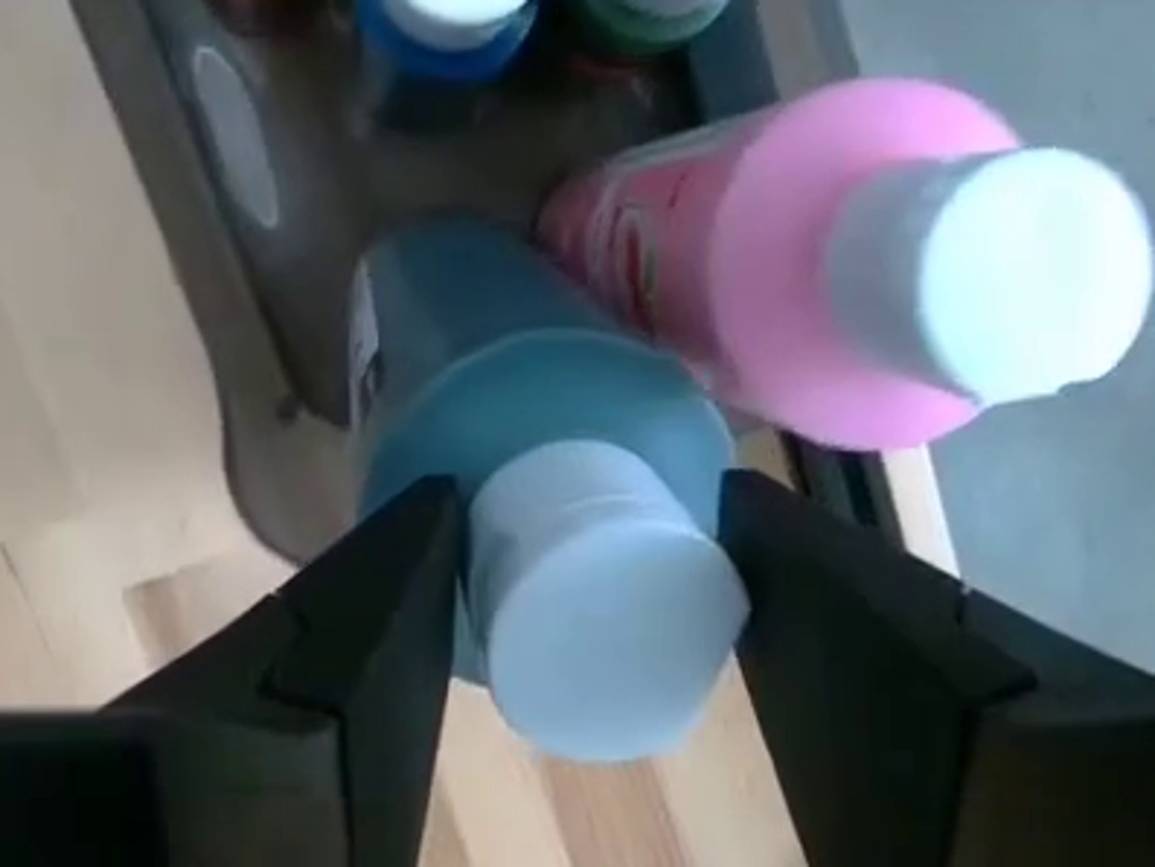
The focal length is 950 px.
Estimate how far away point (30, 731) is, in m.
0.03
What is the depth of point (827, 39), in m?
0.24
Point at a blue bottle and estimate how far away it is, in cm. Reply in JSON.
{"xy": [516, 400], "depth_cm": 10.8}
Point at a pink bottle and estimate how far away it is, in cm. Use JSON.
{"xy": [885, 269], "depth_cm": 10.4}
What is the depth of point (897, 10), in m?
1.18
